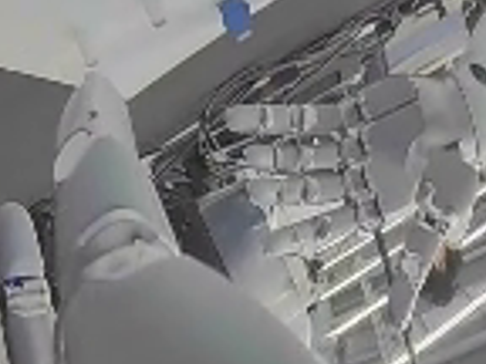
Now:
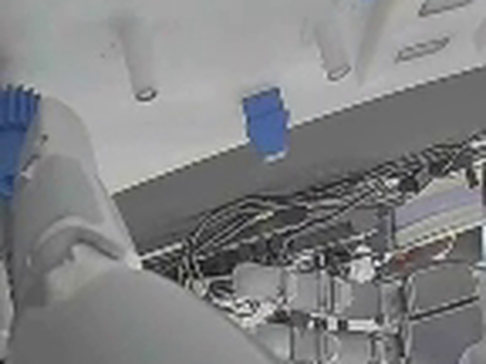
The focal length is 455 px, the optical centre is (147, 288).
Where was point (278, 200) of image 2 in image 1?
[271, 66]
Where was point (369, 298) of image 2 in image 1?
[331, 115]
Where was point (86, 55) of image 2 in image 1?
[121, 8]
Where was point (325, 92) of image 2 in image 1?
out of view
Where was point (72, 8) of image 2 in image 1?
out of view
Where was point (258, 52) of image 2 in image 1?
out of view
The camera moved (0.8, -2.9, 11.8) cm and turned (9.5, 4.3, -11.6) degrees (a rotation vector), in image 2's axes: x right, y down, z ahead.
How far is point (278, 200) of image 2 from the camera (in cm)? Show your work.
In image 1: (271, 66)
Lens distortion: too large to triangulate
Estimated depth ≈ 50.7 cm
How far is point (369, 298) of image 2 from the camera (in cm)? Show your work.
In image 1: (331, 115)
Lens distortion: too large to triangulate
Estimated depth ≈ 25.4 cm
